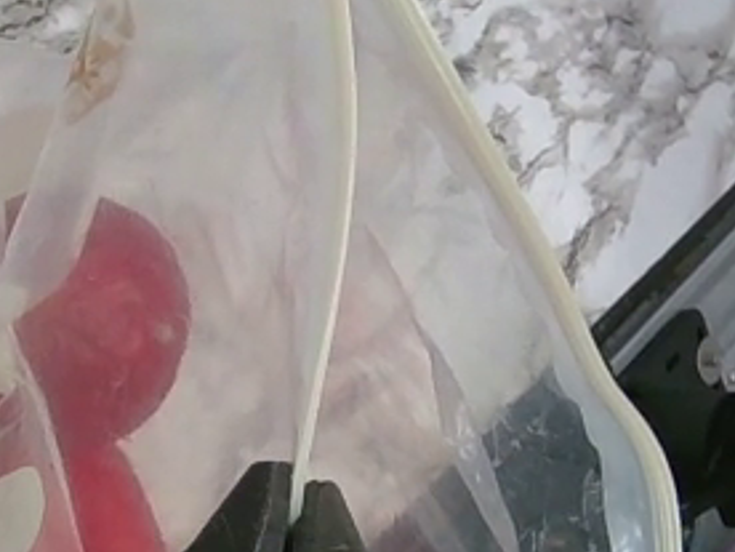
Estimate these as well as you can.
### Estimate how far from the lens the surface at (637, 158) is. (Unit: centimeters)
About 61.4 cm.

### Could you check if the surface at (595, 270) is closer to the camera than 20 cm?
No.

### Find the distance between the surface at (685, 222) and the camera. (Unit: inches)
About 25.6 in.

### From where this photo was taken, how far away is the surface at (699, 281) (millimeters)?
About 655 mm.

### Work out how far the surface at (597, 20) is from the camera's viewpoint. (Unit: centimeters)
About 59.3 cm.

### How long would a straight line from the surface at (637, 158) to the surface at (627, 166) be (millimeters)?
About 12 mm.

